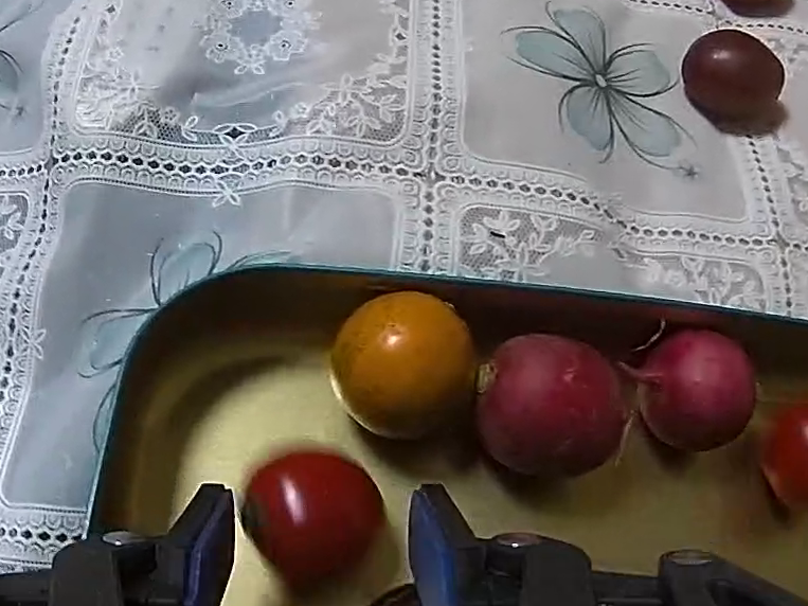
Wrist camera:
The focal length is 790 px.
(1) Quick check: is the red tomato @ (313, 516) less than 0.75 in wide? Yes or no?
Solution: no
(2) Tell me whether the red tomato @ (313, 516) needs to go down or up in the image to reach the gold metal tray @ (204, 412).
Solution: up
(3) Does the gold metal tray @ (204, 412) have to shift right or left so it's in the horizontal middle of the photo?
Solution: right
